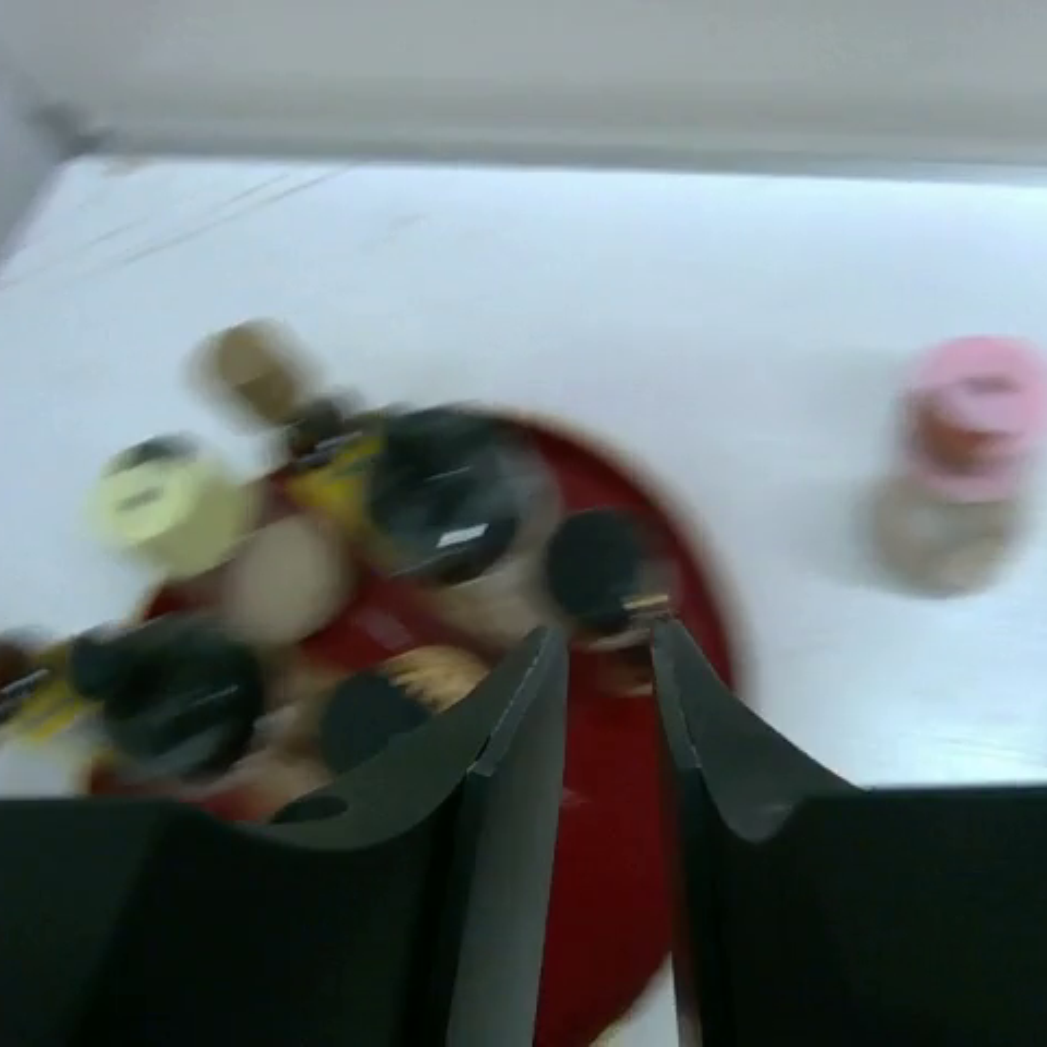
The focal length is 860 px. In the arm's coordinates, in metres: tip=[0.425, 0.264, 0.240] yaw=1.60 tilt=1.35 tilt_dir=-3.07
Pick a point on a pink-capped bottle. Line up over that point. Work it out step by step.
Pink-capped bottle: pixel (971, 459)
Spot straight below the gripper: (739, 826)
Error right in the image ≈ 0.091 m
Error up in the image ≈ 0.093 m
Image right, in the arm's axes = (cos(yaw), sin(yaw)) = (cos(1.60), sin(1.60)) = (-0.029, 1.000)
Image up, in the arm's axes = (-sin(yaw), cos(yaw)) = (-1.000, -0.029)
Move = error right × image right + error up × image up = 0.091 × (-0.029, 1.000) + 0.093 × (-1.000, -0.029) = (-0.096, 0.088) m
Target = tip + move = (0.425, 0.264) + (-0.096, 0.088) = (0.329, 0.352) m
Length of the move = √((-0.096)² + 0.088²) = 0.130 m
Already lined up (within 0.02 m)? 0.130 ≥ 0.02, so no
